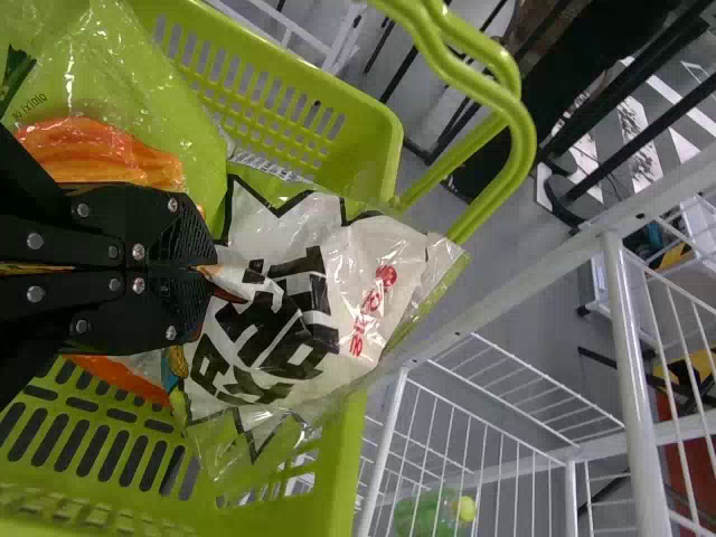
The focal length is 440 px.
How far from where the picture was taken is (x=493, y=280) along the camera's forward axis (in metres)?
1.747

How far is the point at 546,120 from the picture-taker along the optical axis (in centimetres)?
165.2

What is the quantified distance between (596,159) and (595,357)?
1587 mm

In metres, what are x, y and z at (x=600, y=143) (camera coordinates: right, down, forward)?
(1.614, -0.835, 2.980)

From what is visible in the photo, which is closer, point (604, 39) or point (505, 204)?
point (604, 39)

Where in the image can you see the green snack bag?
(302, 302)

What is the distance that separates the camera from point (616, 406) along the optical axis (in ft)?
5.665

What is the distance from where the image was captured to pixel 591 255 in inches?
12.52

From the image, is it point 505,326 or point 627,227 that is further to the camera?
point 505,326

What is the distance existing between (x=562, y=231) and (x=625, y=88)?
70.0 cm

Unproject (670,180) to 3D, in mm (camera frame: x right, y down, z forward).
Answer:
(192, -53, 273)

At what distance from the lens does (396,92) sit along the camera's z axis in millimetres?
2020

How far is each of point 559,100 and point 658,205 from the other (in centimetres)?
152.3

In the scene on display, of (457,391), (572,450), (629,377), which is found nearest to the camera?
(629,377)

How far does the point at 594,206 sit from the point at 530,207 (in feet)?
1.795

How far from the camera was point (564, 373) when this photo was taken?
167.7cm

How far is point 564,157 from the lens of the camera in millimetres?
2539

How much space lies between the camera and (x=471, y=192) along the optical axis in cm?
188.2
